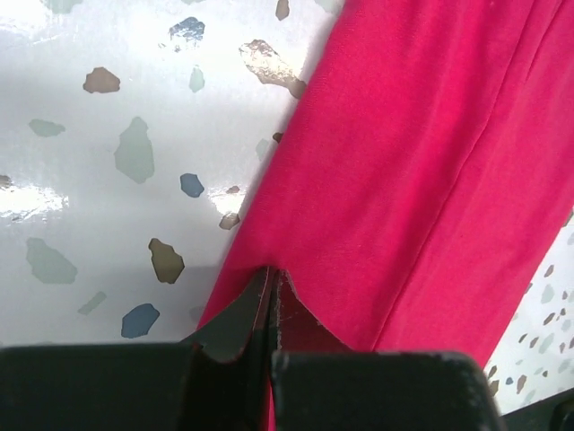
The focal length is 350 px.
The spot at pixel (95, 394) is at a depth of 0.03m.
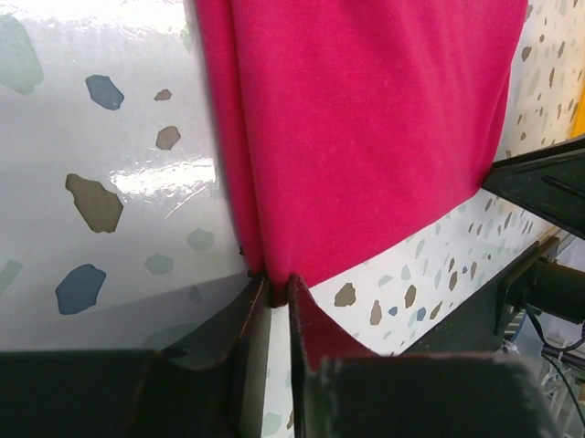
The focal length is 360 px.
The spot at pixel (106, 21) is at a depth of 0.09m.
